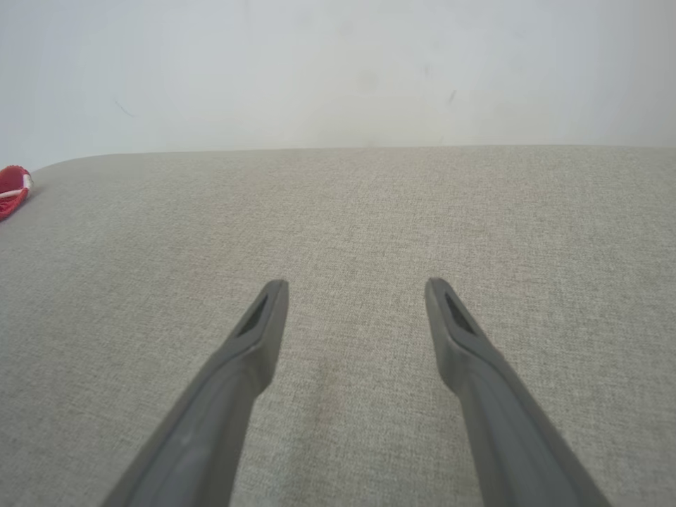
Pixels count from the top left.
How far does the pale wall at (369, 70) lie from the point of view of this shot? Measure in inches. Approximately 17.2 inches
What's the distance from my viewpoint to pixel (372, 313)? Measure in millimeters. Approximately 162 millimeters
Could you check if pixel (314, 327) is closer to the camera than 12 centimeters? No
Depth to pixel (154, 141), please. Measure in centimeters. Approximately 64.0 centimeters
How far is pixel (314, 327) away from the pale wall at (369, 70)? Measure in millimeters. Approximately 386 millimeters
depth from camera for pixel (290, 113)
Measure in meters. Approximately 0.512 meters
